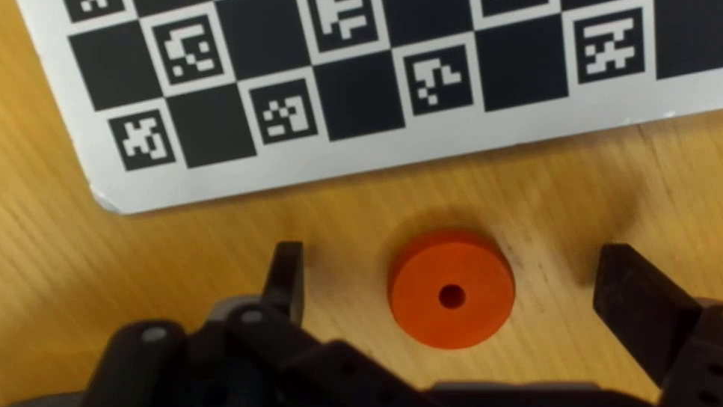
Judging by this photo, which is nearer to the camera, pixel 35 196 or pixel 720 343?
pixel 720 343

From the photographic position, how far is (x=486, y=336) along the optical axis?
165 millimetres

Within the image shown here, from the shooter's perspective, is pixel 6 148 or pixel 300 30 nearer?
pixel 300 30

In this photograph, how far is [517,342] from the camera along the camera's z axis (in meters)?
0.178

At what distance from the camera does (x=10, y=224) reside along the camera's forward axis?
16.4 cm

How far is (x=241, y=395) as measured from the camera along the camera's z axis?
11.6 cm

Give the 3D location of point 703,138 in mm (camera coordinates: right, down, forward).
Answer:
(94, -18, 153)

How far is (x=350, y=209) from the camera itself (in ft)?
0.530

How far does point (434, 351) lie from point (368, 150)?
75 mm

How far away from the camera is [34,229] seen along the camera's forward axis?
0.540 ft

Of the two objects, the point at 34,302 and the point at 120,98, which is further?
the point at 34,302

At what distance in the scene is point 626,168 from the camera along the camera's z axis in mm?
156

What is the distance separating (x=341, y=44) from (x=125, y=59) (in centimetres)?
5.6

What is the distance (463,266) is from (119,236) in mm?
103

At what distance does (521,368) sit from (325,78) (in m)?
0.114

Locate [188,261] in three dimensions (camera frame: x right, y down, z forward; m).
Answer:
(-0.053, 0.018, 0.168)

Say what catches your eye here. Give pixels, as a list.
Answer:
- orange ring (452, 319)

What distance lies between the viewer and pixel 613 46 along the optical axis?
0.423ft
